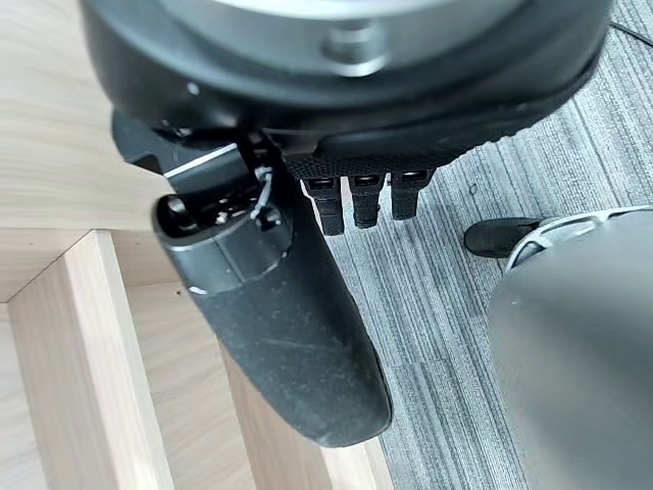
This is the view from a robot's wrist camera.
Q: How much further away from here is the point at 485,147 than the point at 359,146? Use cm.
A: 49.2
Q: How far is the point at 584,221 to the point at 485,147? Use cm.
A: 41.9
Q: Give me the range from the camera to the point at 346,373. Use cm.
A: 7.6
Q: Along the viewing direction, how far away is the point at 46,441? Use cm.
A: 43.3
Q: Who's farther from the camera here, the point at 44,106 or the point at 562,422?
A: point at 44,106
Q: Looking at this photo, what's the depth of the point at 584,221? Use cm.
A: 19.1
